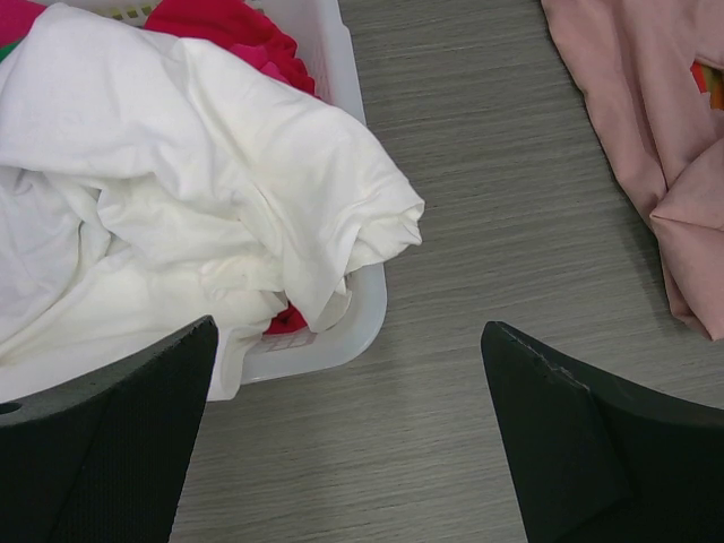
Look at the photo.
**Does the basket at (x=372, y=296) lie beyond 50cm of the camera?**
No

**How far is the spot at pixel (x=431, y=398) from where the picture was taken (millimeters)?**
330mm

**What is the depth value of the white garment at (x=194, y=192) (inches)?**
8.3in

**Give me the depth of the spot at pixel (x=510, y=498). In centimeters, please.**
31.6cm

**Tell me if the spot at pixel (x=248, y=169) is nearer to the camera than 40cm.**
Yes

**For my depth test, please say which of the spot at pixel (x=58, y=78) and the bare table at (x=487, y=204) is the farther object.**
The bare table at (x=487, y=204)

